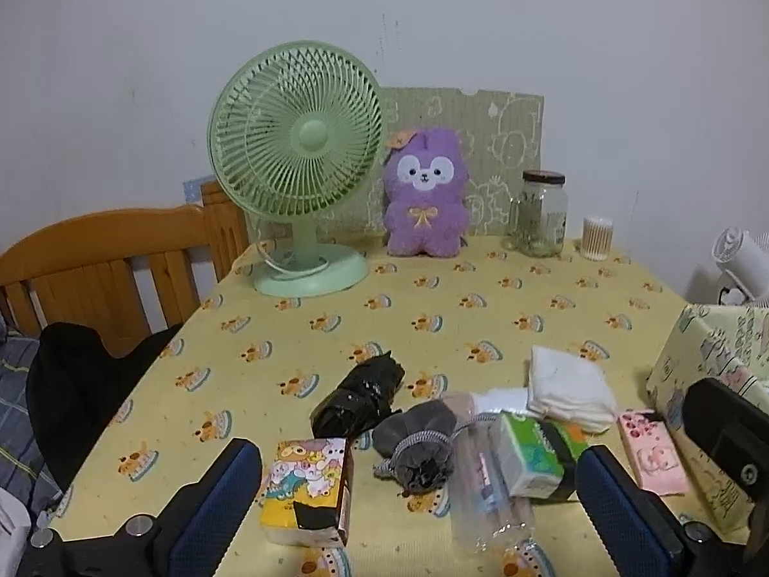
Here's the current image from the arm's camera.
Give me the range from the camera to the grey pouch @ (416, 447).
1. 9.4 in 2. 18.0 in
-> 1
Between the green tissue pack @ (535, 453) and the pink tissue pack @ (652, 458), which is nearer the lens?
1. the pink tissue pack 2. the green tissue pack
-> 2
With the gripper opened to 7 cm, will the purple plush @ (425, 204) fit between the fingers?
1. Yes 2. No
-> 2
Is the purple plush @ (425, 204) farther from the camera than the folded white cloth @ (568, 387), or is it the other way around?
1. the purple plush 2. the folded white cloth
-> 1
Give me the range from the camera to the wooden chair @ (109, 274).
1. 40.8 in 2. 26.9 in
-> 2
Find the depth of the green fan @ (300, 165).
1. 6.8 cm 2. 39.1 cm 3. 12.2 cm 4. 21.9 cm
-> 2
